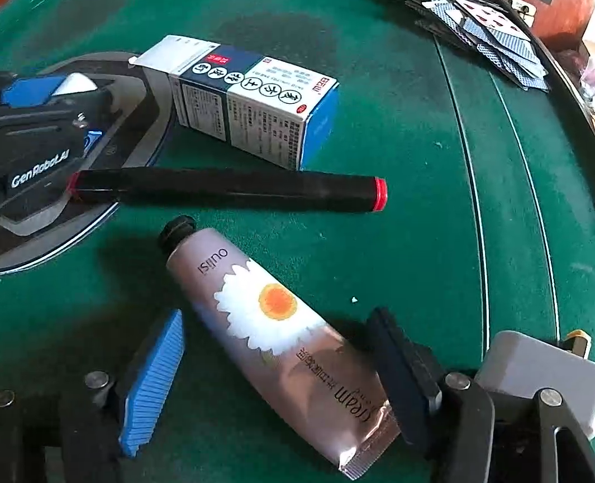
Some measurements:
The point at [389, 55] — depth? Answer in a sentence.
From the viewpoint of this photo, the point at [389, 55] is 22.7 centimetres away.
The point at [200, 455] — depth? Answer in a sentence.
From the viewpoint of this photo, the point at [200, 455] is 10.3 centimetres away.
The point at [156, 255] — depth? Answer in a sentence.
From the viewpoint of this photo, the point at [156, 255] is 13.9 centimetres away.
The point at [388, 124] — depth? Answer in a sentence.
From the viewpoint of this photo, the point at [388, 124] is 18.6 centimetres away.
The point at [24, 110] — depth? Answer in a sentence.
From the viewpoint of this photo, the point at [24, 110] is 9.8 centimetres away.
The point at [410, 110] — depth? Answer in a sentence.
From the viewpoint of this photo, the point at [410, 110] is 19.4 centimetres away.
